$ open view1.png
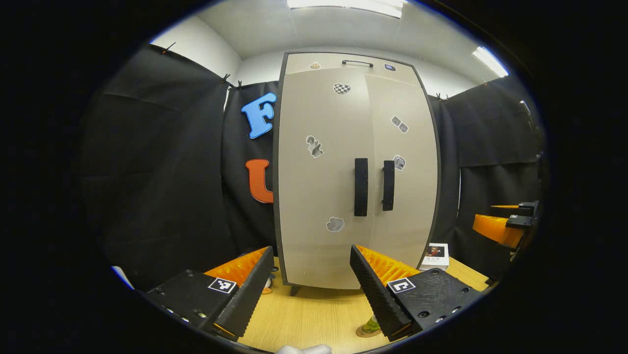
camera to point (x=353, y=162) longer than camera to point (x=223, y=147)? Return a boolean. False
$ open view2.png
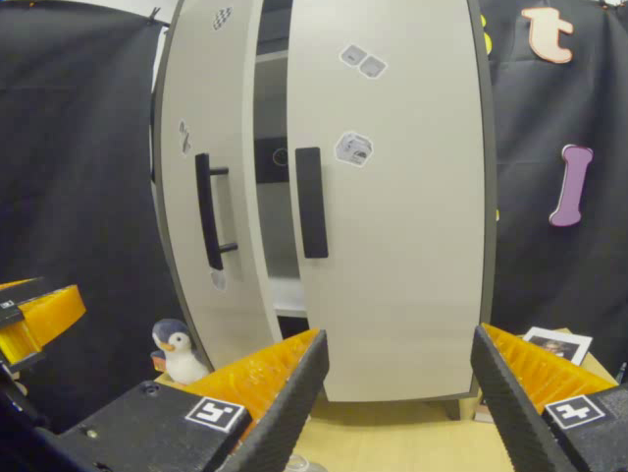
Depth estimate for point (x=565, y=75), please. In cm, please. 62.9
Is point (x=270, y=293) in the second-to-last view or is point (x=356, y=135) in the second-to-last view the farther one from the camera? point (x=270, y=293) in the second-to-last view
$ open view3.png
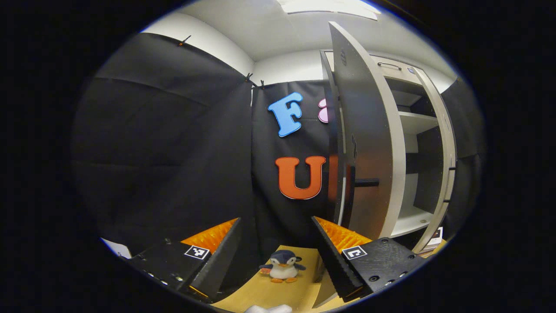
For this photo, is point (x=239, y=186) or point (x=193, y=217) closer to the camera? point (x=193, y=217)
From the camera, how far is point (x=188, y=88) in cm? 48.4
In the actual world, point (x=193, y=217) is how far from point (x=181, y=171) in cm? 26.7
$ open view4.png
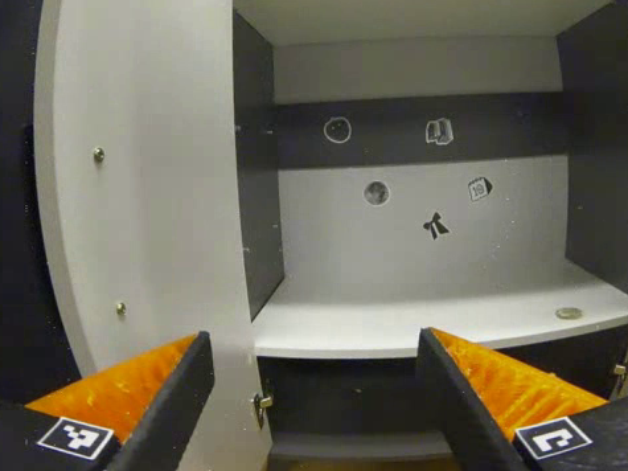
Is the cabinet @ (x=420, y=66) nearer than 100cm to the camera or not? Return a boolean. True
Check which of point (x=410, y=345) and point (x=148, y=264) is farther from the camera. point (x=410, y=345)
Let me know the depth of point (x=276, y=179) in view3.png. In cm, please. 99.1
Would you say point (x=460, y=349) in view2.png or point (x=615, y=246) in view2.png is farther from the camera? point (x=615, y=246) in view2.png
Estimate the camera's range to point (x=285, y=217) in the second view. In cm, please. 66.5
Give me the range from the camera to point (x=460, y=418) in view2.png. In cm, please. 50.1
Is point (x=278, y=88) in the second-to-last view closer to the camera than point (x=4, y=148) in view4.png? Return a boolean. False
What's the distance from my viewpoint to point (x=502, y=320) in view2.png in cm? 89.7
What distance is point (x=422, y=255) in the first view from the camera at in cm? 39.5
